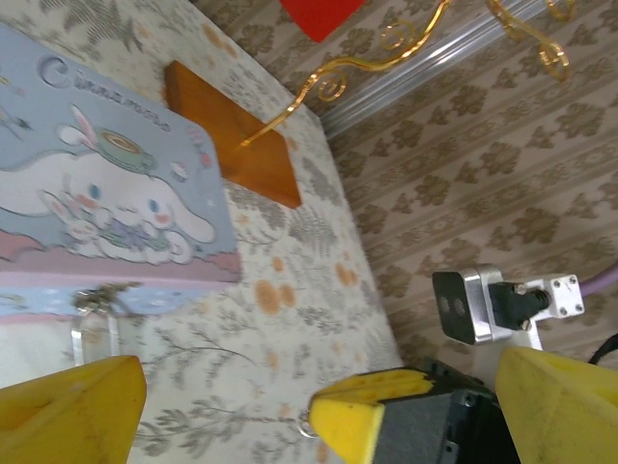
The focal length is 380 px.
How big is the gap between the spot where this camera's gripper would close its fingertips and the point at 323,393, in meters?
0.113

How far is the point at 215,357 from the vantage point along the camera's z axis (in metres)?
0.308

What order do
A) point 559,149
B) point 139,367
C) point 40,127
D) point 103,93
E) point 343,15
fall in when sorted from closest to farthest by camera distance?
point 139,367 → point 40,127 → point 103,93 → point 343,15 → point 559,149

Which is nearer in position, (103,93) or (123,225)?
(123,225)

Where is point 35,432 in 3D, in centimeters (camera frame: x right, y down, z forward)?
(-4.6, 3.3, 6.1)

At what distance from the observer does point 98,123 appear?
20.5 cm

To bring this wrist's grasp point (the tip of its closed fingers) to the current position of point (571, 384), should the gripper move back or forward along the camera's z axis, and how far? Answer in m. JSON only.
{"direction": "back", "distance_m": 0.023}

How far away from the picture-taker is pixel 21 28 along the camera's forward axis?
0.279 m

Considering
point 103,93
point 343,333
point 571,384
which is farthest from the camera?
point 343,333

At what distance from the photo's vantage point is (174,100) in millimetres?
391

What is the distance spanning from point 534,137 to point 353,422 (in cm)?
67.5

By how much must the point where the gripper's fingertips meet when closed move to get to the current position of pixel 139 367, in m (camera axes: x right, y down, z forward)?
(-0.046, 0.000, 0.001)

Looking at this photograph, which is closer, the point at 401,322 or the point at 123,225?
the point at 123,225

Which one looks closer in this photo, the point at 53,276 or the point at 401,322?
the point at 53,276

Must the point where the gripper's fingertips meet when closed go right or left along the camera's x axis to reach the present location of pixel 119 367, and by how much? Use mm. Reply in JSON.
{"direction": "left", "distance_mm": 46}

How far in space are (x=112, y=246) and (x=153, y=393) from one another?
0.120 metres

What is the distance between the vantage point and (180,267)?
0.214 m

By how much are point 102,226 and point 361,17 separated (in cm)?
64.5

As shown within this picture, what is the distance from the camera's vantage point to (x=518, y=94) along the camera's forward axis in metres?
0.698

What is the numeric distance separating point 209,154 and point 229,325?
15.1 cm

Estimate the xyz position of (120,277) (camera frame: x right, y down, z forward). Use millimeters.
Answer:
(-92, 22, 180)

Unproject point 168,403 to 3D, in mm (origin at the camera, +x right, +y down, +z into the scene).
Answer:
(-98, 116, 254)

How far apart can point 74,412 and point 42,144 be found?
0.150 meters

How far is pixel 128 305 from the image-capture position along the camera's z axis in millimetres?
233

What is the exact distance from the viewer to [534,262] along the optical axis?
0.632 metres

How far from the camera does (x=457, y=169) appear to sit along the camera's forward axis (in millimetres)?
730

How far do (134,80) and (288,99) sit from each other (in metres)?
0.403
